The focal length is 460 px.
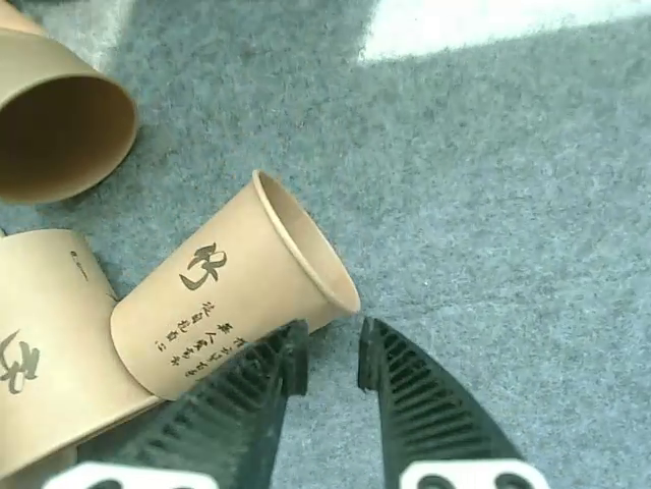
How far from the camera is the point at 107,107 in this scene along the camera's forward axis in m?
0.229

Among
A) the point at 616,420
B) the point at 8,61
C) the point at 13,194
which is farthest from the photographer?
the point at 616,420

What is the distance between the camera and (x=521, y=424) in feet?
0.755

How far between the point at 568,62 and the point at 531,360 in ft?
0.504

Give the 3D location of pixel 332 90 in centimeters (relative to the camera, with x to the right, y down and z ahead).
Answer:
(-0.3, -8.0, 23.8)

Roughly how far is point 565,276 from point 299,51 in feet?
0.585

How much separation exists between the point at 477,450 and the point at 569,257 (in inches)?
7.06

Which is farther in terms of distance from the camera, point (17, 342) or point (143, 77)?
point (143, 77)

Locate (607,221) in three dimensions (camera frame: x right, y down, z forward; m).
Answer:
(0.138, -0.012, 0.234)

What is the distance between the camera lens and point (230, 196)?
0.235m

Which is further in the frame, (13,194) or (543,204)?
(543,204)

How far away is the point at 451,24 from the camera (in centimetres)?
24.0

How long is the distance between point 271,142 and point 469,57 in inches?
4.40

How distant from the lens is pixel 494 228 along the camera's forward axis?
233 millimetres

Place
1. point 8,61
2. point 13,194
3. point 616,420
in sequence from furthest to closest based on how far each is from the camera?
point 616,420
point 13,194
point 8,61

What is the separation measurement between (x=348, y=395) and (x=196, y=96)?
0.562 ft

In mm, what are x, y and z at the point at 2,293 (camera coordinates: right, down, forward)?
(-131, 19, 180)

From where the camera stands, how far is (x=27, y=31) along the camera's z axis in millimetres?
184

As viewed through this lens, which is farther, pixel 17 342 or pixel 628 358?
pixel 628 358

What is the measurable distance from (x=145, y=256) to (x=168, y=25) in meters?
0.120

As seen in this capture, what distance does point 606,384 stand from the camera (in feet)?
0.758

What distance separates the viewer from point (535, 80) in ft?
0.780

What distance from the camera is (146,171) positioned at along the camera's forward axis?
9.32 inches
